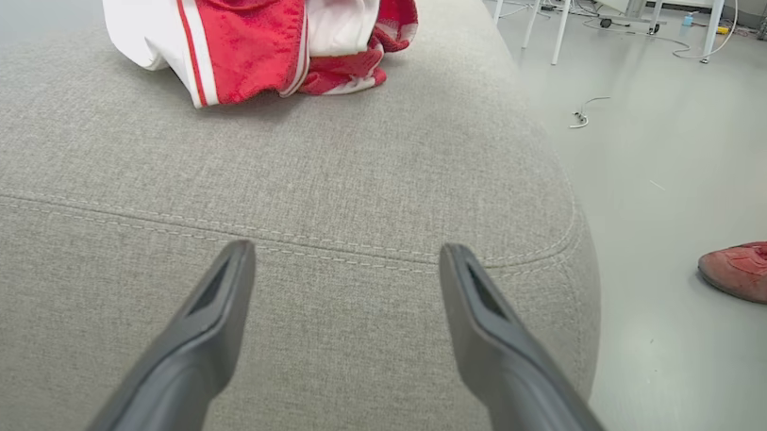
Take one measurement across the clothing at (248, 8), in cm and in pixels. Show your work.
Physical span: about 23.3 cm
Opposite edges: (104, 8), (416, 8)
Apparent span = 416 - 104 = 312 px
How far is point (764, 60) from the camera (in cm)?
211.2
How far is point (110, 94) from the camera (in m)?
0.30
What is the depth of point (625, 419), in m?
0.52
